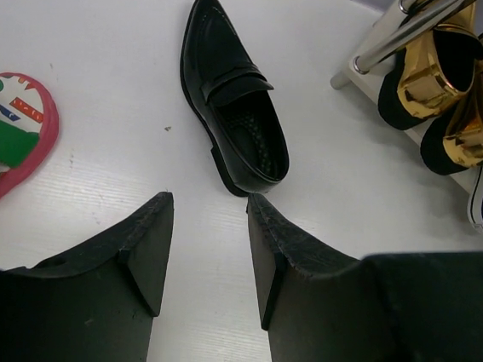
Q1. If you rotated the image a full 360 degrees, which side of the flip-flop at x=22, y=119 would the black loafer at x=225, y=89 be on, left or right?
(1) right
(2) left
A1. (1)

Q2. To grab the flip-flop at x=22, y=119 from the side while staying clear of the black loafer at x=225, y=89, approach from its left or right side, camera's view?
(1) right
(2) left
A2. (2)

